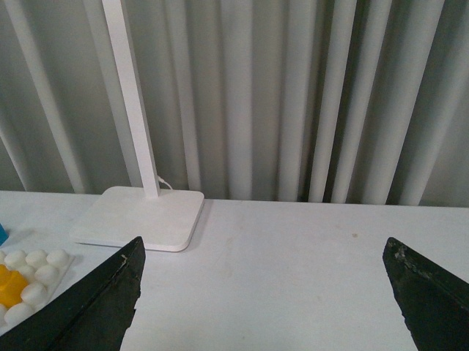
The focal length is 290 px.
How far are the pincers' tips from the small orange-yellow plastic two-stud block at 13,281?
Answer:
Approx. 0.403 m.
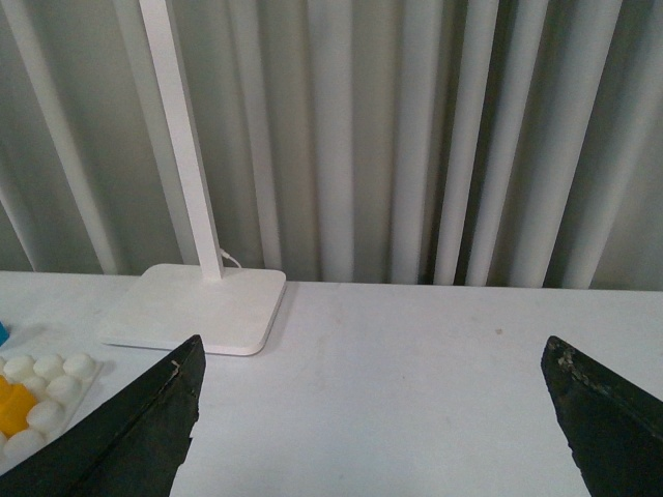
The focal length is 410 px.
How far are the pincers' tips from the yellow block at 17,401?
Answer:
Approx. 0.406 m.
